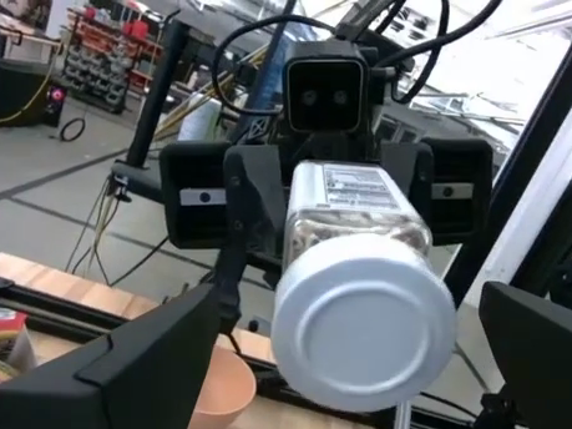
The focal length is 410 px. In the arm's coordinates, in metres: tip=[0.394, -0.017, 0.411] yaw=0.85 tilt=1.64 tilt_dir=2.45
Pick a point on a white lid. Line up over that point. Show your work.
White lid: pixel (363, 321)
Where the gripper would land: (351, 298)
Error right in the image: about 0.000 m
Error up in the image: about -0.017 m
Image right, in the arm's axes = (cos(yaw), sin(yaw)) = (cos(0.85), sin(0.85)) = (0.660, 0.751)
Image up, in the arm's axes = (-sin(yaw), cos(yaw)) = (-0.751, 0.660)
Move = error right * image right + error up * image up = 0.000 * (0.660, 0.751) + (-0.017) * (-0.751, 0.660) = (0.013, -0.011) m
Goal = tip + move = (0.394, -0.017) + (0.013, -0.011) = (0.407, -0.028) m
Length of the move = sqrt(0.013^2 + (-0.011)^2) = 0.017 m
Lined up already (within 0.02 m)? 0.017 < 0.02, so yes
